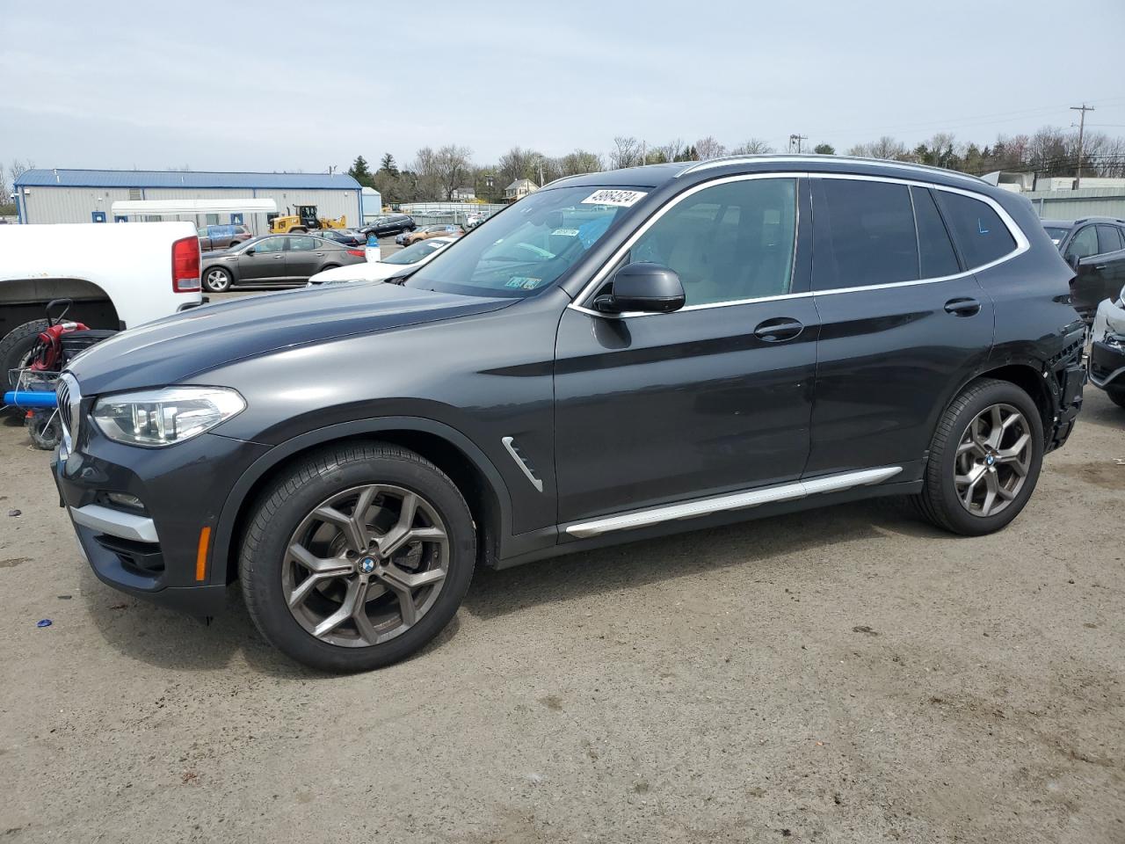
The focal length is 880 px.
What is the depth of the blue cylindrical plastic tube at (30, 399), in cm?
577.0
